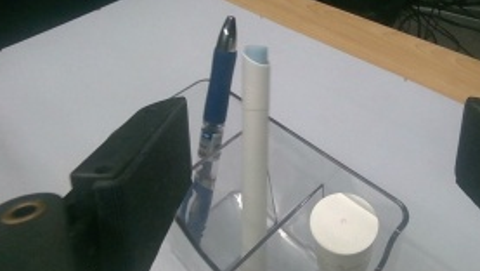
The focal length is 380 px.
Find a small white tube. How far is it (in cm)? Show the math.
Pixel: (343, 221)
Opposite edges: (315, 251), (374, 242)
Size in pixels = √((374 - 315)² + (251 - 242)²) = 60 px
True size ≈ 2.3 cm
Distance = focal length · true size / size in pixels = 380 · 2.3 / 60 = 14.6 cm
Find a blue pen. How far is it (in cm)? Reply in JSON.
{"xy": [201, 181], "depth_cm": 17.0}
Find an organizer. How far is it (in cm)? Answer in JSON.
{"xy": [307, 176], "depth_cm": 17.8}
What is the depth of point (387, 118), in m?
0.316
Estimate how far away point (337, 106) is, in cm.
33.3
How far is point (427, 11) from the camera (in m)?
1.834
